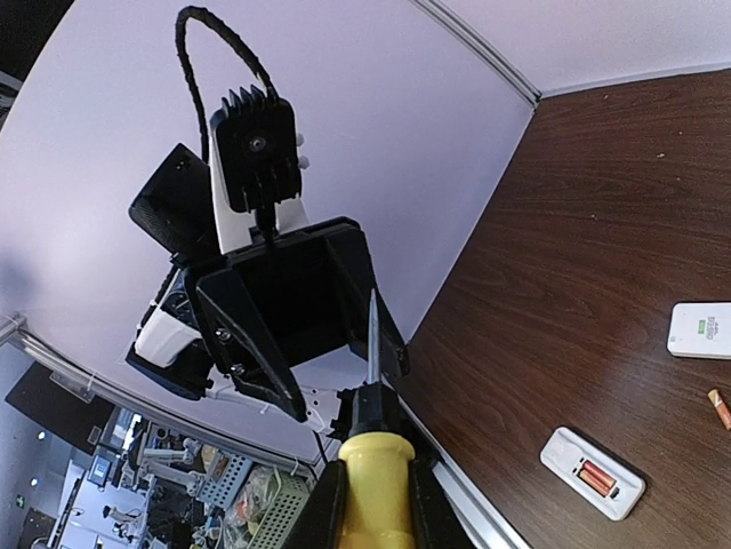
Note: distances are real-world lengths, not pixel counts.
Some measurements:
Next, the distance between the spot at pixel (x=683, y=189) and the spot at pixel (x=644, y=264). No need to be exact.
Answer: 12 cm
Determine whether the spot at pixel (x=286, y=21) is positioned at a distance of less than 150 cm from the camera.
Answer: Yep
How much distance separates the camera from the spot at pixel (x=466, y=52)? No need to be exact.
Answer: 74 cm
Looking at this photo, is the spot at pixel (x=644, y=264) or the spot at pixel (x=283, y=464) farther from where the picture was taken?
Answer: The spot at pixel (x=283, y=464)
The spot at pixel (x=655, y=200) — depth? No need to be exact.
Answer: 41 cm
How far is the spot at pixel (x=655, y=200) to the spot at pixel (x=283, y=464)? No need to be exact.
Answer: 86 cm
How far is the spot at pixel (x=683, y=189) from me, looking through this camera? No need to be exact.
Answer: 38 cm
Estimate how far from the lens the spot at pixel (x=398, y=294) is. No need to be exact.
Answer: 79 cm
